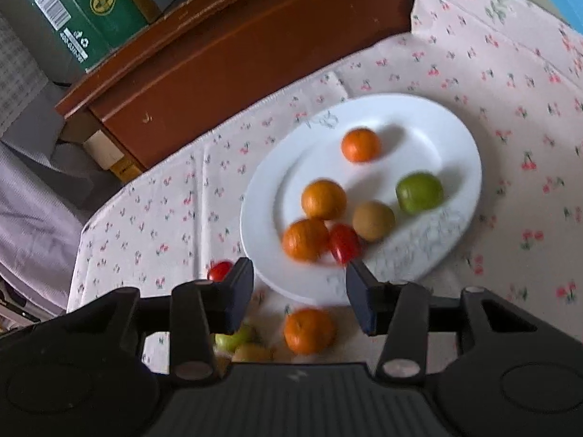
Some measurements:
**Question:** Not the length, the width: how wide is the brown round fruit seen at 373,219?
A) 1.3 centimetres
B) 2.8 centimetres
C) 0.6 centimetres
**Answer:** B

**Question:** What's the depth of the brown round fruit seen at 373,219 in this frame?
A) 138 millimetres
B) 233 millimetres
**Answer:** B

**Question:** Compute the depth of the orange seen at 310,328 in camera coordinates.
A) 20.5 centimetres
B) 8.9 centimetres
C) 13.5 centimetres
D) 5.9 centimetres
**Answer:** A

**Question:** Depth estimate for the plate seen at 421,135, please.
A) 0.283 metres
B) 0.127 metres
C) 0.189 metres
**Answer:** A

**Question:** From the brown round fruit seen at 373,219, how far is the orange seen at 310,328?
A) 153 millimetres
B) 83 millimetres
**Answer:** B

